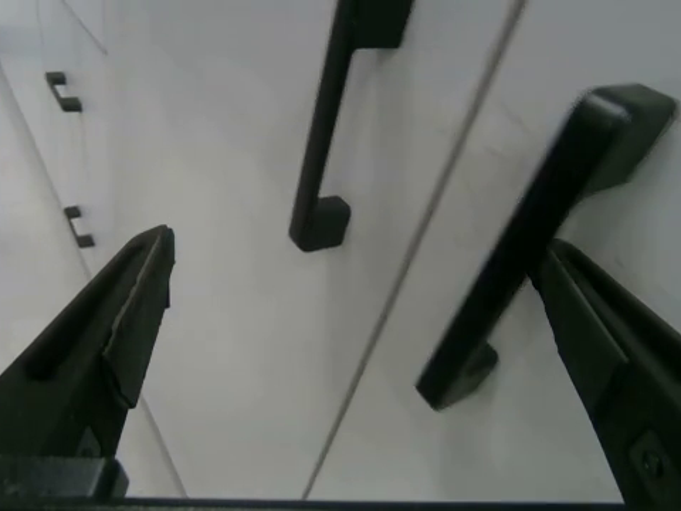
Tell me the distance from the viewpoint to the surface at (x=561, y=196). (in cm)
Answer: The depth is 10.1cm.
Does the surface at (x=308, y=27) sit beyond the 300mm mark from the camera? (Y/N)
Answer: N
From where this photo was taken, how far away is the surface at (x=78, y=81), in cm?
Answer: Around 53.7cm.
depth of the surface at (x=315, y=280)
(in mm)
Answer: Its depth is about 220mm.
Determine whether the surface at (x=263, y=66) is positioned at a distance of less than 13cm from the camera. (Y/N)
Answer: N
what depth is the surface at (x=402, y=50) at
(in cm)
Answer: 15.1cm.
